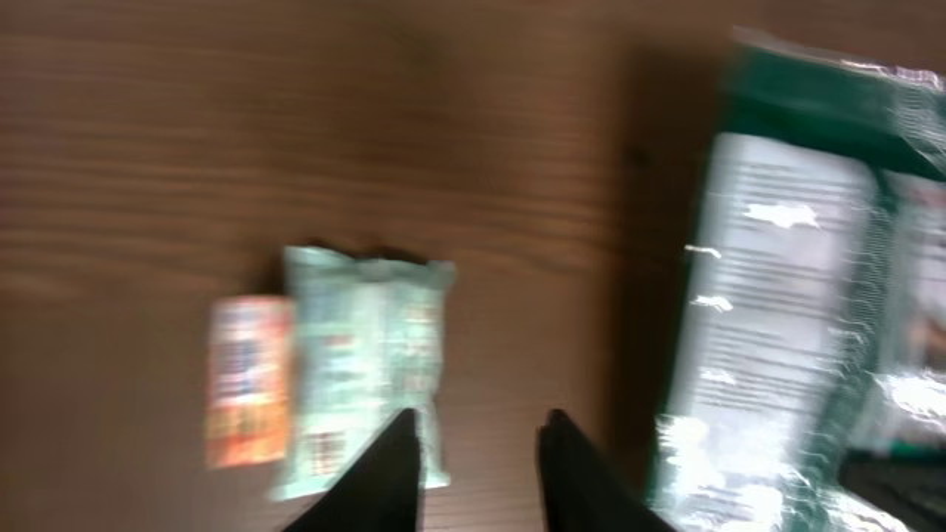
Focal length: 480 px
which way should the gripper go, right or left, to line up with the mint-green packet at (803, 268)?
Options: right | left
right
In the camera's frame, what displacement brings the mint-green packet at (803, 268) to where the red packet at (252, 325) is? Give left/right, up/down and forward/back.
Options: 0.249 m to the left / 0.026 m up / 0.002 m forward | 0.249 m to the right / 0.026 m up / 0.002 m forward | 0.249 m to the right / 0.026 m down / 0.002 m forward | 0.249 m to the left / 0.026 m down / 0.002 m forward
0.249 m to the left / 0.026 m down / 0.002 m forward
